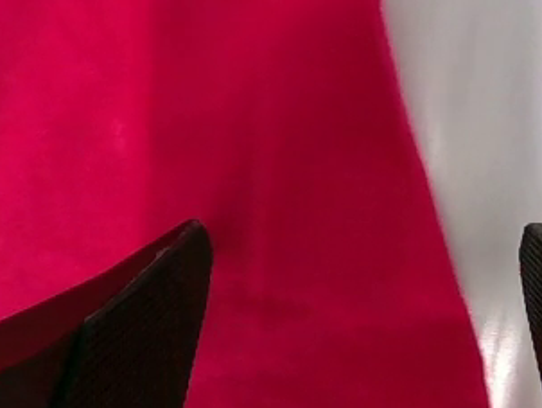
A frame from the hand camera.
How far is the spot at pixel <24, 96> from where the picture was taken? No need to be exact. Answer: 6 inches
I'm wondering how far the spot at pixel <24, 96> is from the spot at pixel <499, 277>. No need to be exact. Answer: 4 inches
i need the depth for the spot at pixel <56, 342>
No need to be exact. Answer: 3 inches
